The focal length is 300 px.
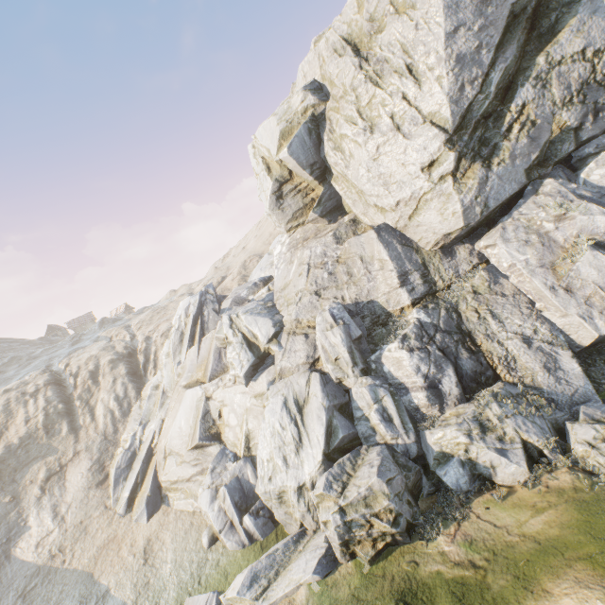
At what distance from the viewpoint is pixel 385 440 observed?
12922 mm

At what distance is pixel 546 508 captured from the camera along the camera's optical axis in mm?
8586

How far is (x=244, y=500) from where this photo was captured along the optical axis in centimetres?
1527

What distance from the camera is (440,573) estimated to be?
861 centimetres

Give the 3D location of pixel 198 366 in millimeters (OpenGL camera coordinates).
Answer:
(-7902, -4871, -23094)

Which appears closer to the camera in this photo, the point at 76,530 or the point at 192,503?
the point at 192,503

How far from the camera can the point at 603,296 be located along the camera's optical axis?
1179 centimetres

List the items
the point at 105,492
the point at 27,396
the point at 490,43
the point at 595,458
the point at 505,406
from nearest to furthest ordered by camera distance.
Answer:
1. the point at 595,458
2. the point at 505,406
3. the point at 490,43
4. the point at 105,492
5. the point at 27,396

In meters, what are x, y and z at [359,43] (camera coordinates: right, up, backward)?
(3.10, 14.09, -16.42)

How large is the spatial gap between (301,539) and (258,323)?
449 inches

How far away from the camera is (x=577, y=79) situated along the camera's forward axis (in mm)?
13062

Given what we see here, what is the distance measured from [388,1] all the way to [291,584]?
25.4m

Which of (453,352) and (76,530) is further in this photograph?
(76,530)

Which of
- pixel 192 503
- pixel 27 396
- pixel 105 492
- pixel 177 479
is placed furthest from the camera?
pixel 27 396

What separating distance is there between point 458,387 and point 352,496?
246 inches

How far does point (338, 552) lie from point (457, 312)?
11006mm

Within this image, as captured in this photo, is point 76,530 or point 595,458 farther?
point 76,530

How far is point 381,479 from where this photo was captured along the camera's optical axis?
10.2 m

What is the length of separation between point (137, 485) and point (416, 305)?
21347mm

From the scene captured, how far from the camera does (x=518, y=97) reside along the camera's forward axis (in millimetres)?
13281

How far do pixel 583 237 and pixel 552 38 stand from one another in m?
9.08

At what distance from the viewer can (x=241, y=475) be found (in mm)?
16016

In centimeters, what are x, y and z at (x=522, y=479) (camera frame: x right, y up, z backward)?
(708, -571, -974)
